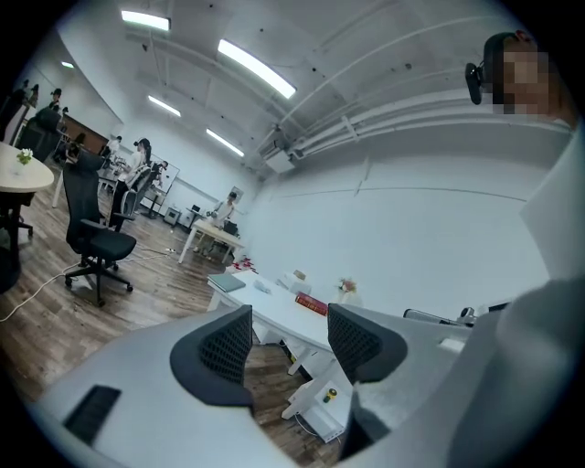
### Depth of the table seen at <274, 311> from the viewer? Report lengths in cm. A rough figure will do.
74 centimeters

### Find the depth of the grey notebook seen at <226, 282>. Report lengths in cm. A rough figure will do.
75 centimeters

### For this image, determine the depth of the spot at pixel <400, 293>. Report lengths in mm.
879 millimeters

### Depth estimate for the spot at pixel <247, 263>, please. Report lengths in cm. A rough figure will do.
260 centimeters

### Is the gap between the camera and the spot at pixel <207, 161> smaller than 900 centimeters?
yes

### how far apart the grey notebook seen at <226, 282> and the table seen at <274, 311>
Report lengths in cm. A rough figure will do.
33 centimeters

